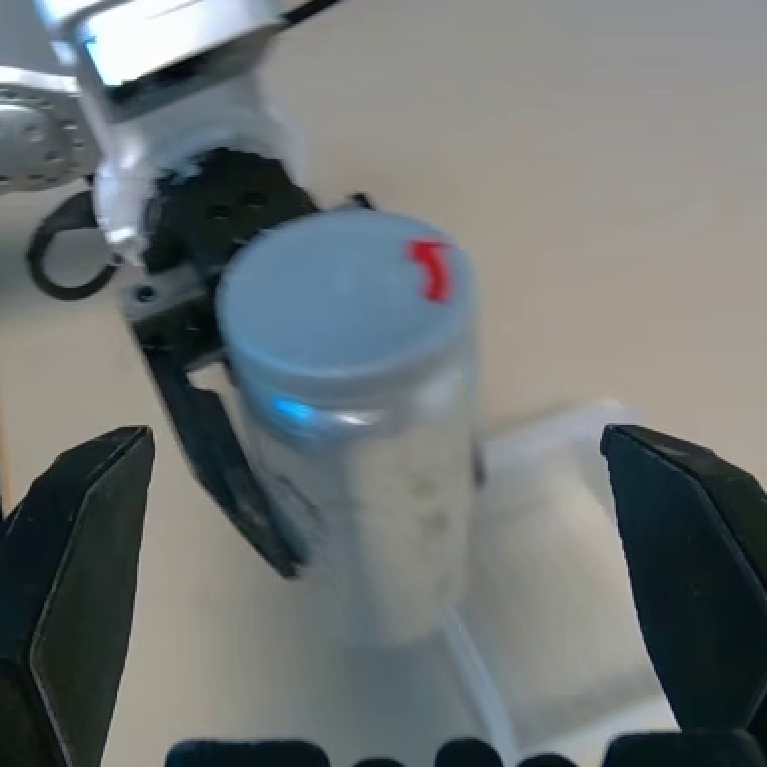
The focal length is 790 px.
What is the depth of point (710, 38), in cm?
57.4
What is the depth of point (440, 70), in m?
0.581
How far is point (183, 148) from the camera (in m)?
0.205
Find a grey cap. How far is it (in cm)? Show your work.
Pixel: (342, 305)
Edges: (219, 323), (472, 287)
Apparent size = √((472 - 219)² + (323 - 287)²) = 256 px
Physical size ≈ 4.7 cm
Distance from the camera = focal length × physical size / apparent size = 790 × 4.7 / 256 = 14.5 cm
